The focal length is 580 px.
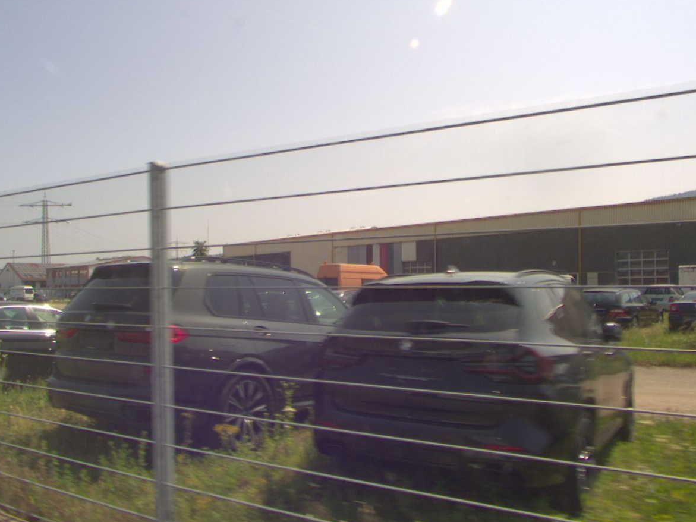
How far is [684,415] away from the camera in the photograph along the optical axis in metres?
8.83

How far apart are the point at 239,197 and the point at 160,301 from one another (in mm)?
713

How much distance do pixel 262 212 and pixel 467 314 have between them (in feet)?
3.32

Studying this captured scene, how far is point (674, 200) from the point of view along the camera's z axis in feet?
167

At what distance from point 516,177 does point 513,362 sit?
1.71 m

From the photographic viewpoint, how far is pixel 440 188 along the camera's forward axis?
7.57 feet

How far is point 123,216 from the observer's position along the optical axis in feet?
10.3

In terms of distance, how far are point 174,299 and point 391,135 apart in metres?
1.31

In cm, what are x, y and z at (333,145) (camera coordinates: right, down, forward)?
(-7, -47, 251)

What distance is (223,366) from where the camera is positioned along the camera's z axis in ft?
17.1

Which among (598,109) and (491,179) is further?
(491,179)

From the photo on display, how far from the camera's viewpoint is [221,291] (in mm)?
2764

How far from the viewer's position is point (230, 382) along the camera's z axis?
517 centimetres

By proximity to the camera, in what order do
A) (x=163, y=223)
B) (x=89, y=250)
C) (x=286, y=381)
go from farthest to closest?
(x=286, y=381) > (x=89, y=250) > (x=163, y=223)

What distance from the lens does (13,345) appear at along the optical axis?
11.9 feet

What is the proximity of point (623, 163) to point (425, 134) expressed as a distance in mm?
701

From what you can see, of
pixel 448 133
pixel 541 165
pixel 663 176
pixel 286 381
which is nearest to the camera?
pixel 663 176

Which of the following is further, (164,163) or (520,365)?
(520,365)

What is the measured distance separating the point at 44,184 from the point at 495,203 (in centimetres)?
269

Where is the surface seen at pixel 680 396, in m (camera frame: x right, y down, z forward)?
(5.48, 2.19, 10.22)

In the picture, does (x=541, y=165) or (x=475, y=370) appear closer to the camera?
(x=541, y=165)

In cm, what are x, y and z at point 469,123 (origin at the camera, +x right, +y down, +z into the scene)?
(45, -48, 224)

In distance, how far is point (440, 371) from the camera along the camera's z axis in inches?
145
